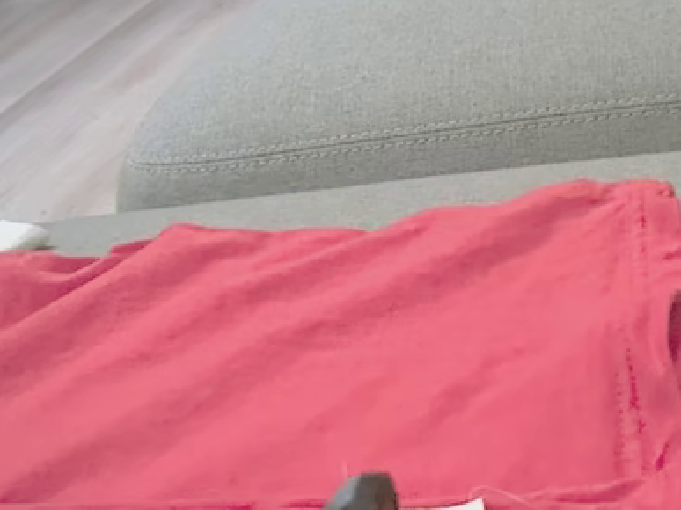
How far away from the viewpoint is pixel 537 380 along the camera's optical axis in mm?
205

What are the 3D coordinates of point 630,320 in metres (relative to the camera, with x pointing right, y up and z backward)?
(0.070, -0.015, -0.207)

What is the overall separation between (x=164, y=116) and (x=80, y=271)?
321 millimetres

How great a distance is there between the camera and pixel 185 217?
0.438 metres

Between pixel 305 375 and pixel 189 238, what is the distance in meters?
0.090

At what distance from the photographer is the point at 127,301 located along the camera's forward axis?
295 mm

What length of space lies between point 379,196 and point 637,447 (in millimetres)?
237

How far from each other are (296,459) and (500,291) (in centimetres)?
7.9

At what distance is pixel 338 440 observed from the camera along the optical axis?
0.211 m

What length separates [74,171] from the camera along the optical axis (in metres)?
1.706

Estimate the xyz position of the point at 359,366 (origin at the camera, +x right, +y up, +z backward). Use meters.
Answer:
(0.005, -0.030, -0.237)

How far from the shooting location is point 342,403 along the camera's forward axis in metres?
0.224

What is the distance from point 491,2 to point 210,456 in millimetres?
452

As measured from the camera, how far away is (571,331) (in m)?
0.219

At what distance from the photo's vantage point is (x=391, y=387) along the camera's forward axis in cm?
22.5

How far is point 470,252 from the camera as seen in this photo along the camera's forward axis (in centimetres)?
26.2

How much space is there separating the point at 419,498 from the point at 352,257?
110 millimetres

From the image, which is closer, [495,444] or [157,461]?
[495,444]

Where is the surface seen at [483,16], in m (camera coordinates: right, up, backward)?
(0.093, 0.151, -0.587)
